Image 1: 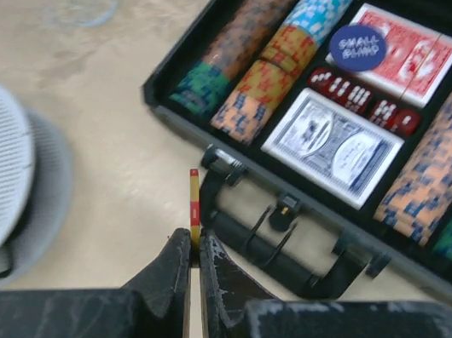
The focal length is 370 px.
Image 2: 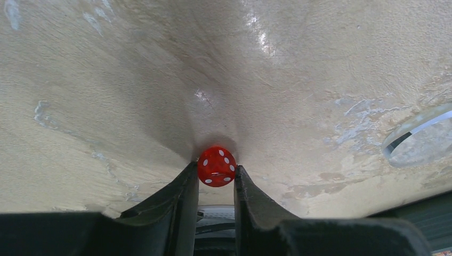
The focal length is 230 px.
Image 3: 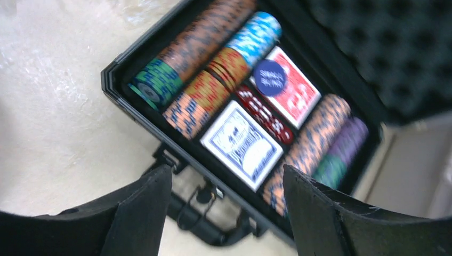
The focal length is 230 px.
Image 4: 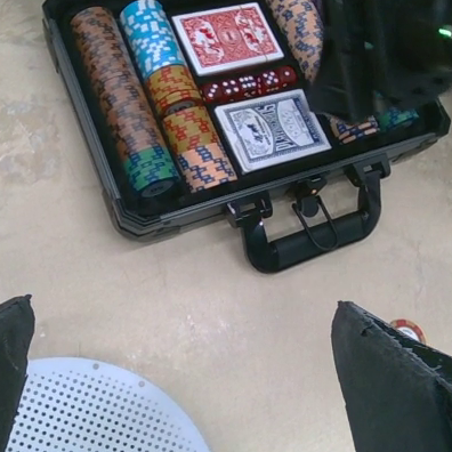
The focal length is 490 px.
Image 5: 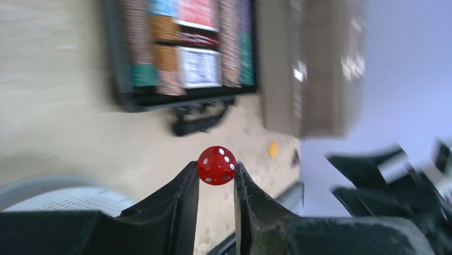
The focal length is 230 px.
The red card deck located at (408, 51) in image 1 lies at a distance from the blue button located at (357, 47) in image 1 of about 4.2 cm.
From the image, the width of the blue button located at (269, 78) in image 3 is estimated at 4.4 cm.
